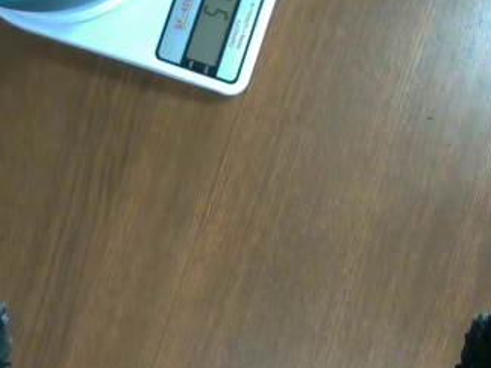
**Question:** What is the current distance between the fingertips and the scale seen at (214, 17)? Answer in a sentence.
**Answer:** From the end effector fingertips to the scale seen at (214, 17) it is 262 mm.

